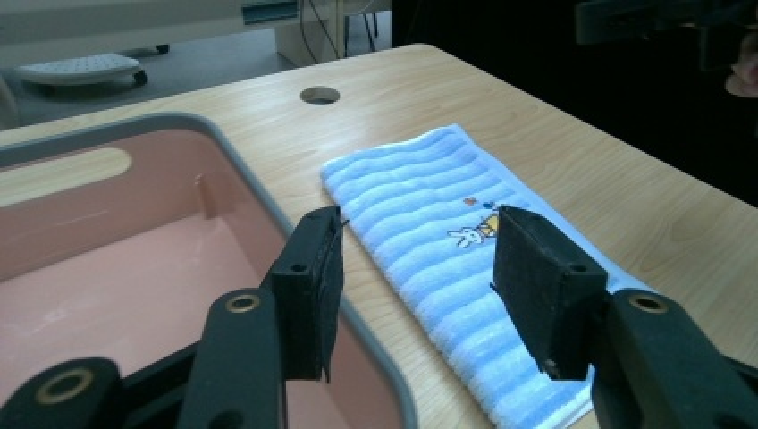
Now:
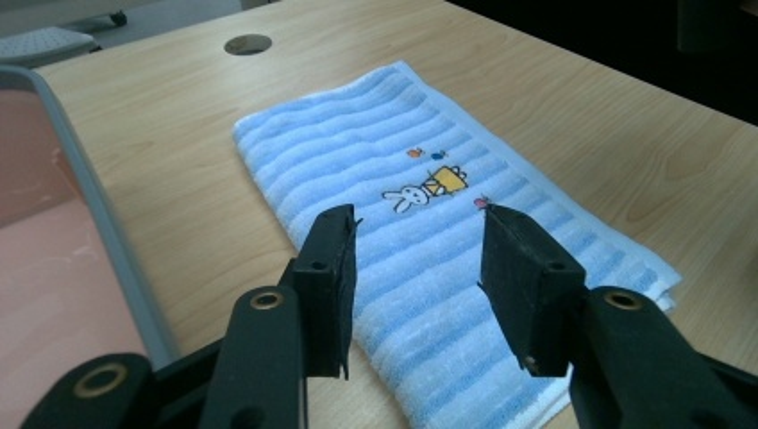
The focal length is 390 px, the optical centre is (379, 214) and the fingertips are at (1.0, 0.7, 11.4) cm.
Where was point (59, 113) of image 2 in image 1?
[235, 152]
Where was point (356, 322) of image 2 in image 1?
[435, 329]
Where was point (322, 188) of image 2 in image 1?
[400, 224]
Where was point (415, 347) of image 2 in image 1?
[484, 349]
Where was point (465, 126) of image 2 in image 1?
[509, 182]
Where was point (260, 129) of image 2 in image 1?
[344, 171]
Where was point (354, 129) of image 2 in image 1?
[420, 177]
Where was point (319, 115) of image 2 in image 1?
[391, 163]
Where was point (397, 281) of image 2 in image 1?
[466, 300]
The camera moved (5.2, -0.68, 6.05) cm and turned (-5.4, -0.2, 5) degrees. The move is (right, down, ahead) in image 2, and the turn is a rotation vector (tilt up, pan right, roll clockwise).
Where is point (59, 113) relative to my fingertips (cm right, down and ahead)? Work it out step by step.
Match in image 1: (235, 152)
Lens distortion: small
Without the rotation = (235, 152) rotated by (5.4, 0.2, -5) degrees = (227, 127)
Parallax in x = 227 - 59 = 168 px
Pixels from centre = 227 - 379 = -152 px
Depth = (focal length × move right - pixels from centre × move ahead) / parallax = (390 × 5.2 - (-152) × 6.05) / 168 = (2028 - (-919.6)) / 168 = 2947.6 / 168 = 17.5 cm
Right of the camera ≈ -14.5 cm
Down from the camera ≈ -4.6 cm
From the fingertips = (right, down, depth) - fingertips = (-14.5, -4.6, 17.5) - (1.0, 0.7, 11.4) = (-15.5, -5.3, 6.1) cm
If I closed now, would that point be between the fingertips? no
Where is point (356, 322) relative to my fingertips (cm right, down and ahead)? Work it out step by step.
Match in image 1: (435, 329)
Lens distortion: small
Without the rotation = (435, 329) rotated by (5.4, 0.2, -5) degrees = (443, 285)
Parallax in x = 443 - 356 = 87 px
Pixels from centre = 443 - 379 = 64 px
Depth = (focal length × move right - pixels from centre × move ahead) / parallax = (390 × 5.2 - 64 × 6.05) / 87 = (2028 - 387.2) / 87 = 1640.8 / 87 = 18.9 cm
Right of the camera = (x - centre x) × depth / focal length = (356 - 379) × 18.9 / 390 = -1.1 cm
Down from the camera = (y - centre y) × depth / focal length = (322 - 214) × 18.9 / 390 = 5.2 cm
From the fingertips = (right, down, depth) - fingertips = (-1.1, 5.2, 18.9) - (1.0, 0.7, 11.4) = (-2.1, 4.5, 7.5) cm
If I closed now, would that point be between the fingertips? no
